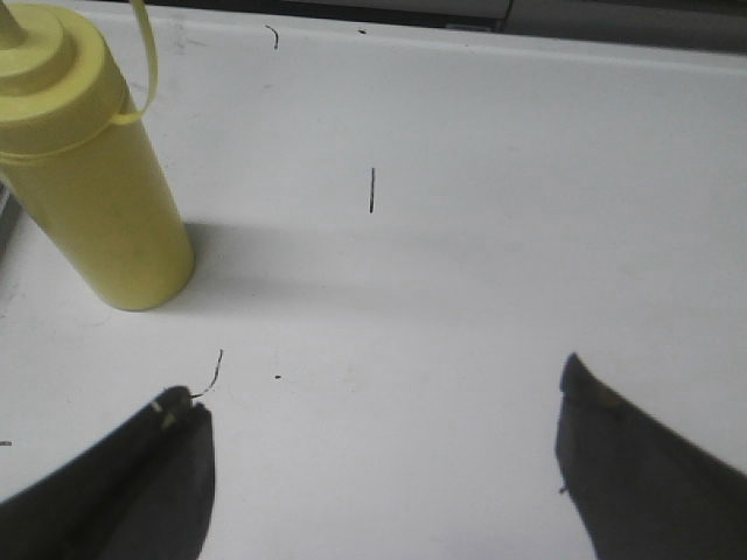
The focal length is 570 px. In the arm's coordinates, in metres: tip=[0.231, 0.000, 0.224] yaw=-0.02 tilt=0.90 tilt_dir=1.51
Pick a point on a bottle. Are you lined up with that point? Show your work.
Bottle: pixel (78, 163)
Spot straight below the gripper: (364, 537)
Error right in the image: about -0.114 m
Error up in the image: about 0.121 m
Image right, in the arm's axes = (cos(yaw), sin(yaw)) = (cos(-0.02), sin(-0.02)) = (1.000, -0.020)
Image up, in the arm's axes = (-sin(yaw), cos(yaw)) = (0.020, 1.000)
Move = error right * image right + error up * image up = -0.114 * (1.000, -0.020) + 0.121 * (0.020, 1.000) = (-0.112, 0.123) m
New position = tip + move = (0.231, 0.000) + (-0.112, 0.123) = (0.119, 0.123) m
Length of the move = sqrt((-0.112)^2 + 0.123^2) = 0.166 m
Lined up (within 0.02 m)? 0.166 >= 0.02, so no
